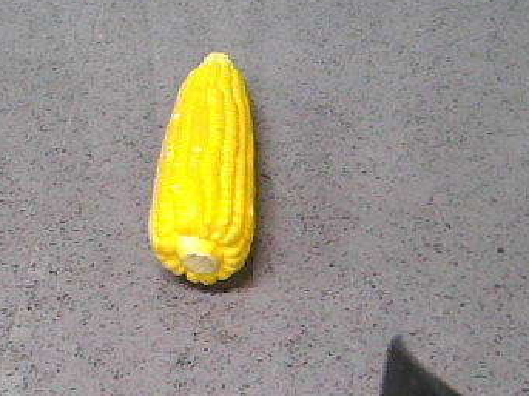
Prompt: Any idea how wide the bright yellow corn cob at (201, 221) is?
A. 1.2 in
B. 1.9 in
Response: B.

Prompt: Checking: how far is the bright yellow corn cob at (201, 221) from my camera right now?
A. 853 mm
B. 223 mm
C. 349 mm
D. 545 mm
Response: C.

